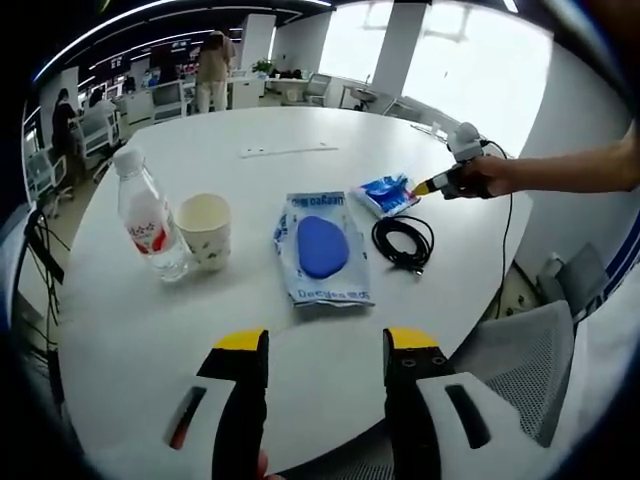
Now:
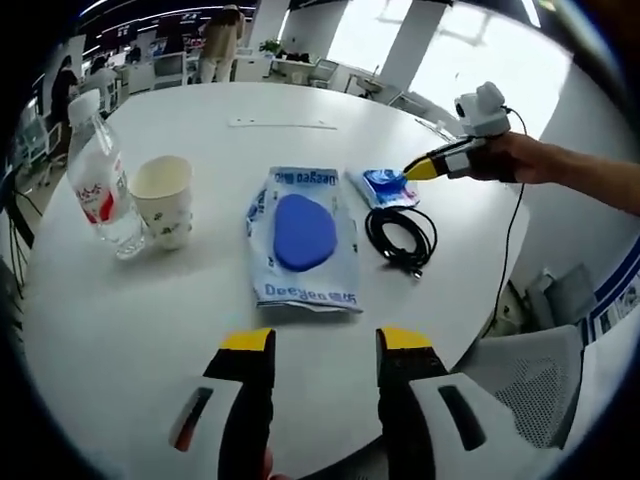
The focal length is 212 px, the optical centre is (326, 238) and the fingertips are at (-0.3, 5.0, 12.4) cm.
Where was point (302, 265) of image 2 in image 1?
[324, 273]
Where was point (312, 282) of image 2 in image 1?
[333, 285]
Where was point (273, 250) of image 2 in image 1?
[299, 264]
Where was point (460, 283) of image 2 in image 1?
[459, 277]
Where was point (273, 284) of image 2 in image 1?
[304, 289]
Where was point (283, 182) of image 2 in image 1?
[299, 206]
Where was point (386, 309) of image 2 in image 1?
[394, 302]
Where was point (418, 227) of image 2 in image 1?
[418, 232]
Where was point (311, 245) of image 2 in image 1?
[329, 257]
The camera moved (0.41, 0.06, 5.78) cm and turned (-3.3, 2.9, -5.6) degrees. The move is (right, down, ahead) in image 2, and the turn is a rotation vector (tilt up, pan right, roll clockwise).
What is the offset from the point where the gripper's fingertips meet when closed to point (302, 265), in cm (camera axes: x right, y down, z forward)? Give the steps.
In image 1: (324, 273)
Lens distortion: small
With the camera's turn undone = (324, 273) rotated by (3.3, -2.9, 5.6) degrees = (311, 260)
Disparity in x = 311 - 302 = 9 px, too small to triangulate
Depth by eye ≈ 21.2 cm
Right of the camera = (x - centre x) · depth / focal length = (302 - 326) · 21.2 / 212 = -2.4 cm
Down from the camera = (y - centre y) · depth / focal length = (265 - 238) · 21.2 / 212 = 2.7 cm
Offset = (right, down, depth) - fingertips = (-2.4, 2.7, 21.2) - (-0.3, 5.0, 12.4) = (-2.1, -2.3, 8.8) cm
Between the fingers? no
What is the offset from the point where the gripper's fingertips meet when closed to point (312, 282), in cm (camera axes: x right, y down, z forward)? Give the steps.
In image 1: (333, 285)
Lens distortion: too large to triangulate
Depth by eye ≈ 20.8 cm
Right of the camera = (x - centre x) · depth / focal length = (312 - 326) · 20.8 / 212 = -1.4 cm
Down from the camera = (y - centre y) · depth / focal length = (282 - 238) · 20.8 / 212 = 4.3 cm
Offset = (right, down, depth) - fingertips = (-1.4, 4.3, 20.8) - (-0.3, 5.0, 12.4) = (-1.1, -0.7, 8.4) cm
Between the fingers? no
